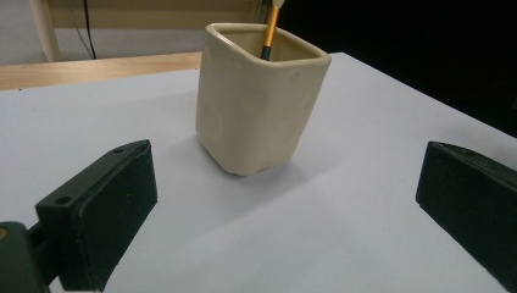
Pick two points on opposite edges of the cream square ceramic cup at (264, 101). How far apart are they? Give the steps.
Real span ≈ 9.8 cm
Edges: (197, 91), (312, 109)
Span in the image = sqrt((312 - 197)^2 + (109 - 91)^2) = 116 px
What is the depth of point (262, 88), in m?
0.177
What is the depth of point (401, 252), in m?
0.215
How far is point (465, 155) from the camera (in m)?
0.079
